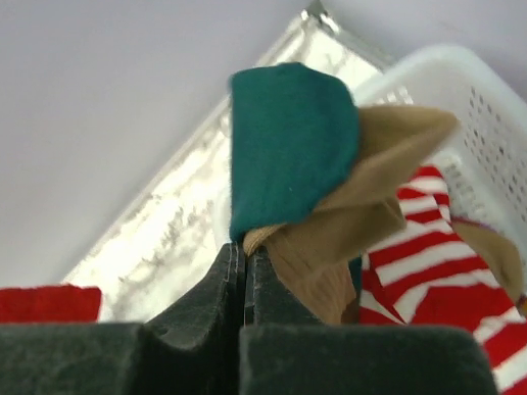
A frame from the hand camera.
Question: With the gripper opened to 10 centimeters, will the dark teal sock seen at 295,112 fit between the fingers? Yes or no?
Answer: Yes.

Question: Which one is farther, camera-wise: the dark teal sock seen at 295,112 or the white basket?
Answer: The white basket.

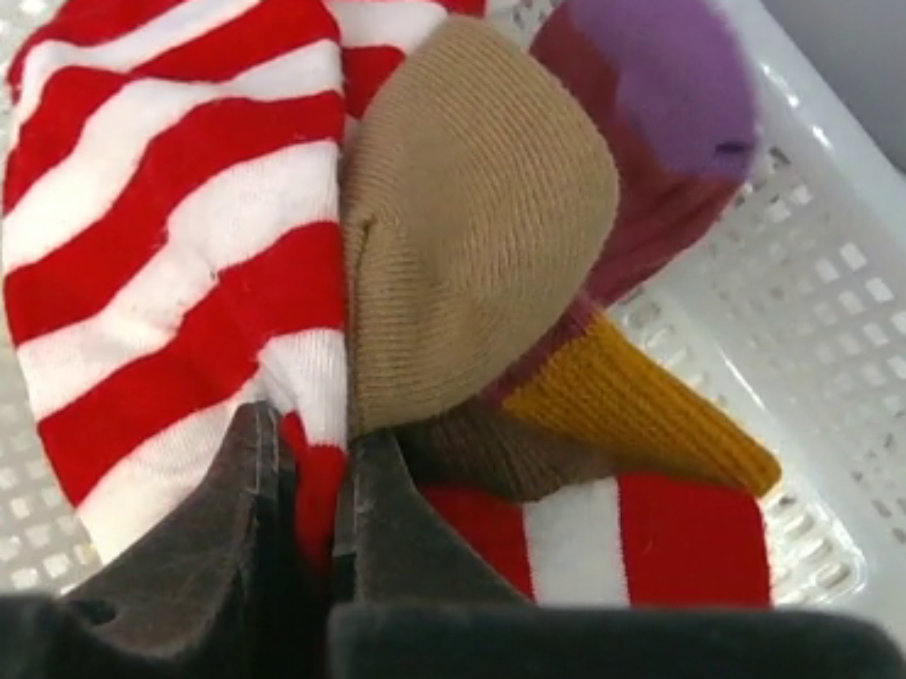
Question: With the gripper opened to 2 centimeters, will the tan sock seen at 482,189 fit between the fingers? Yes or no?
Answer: No.

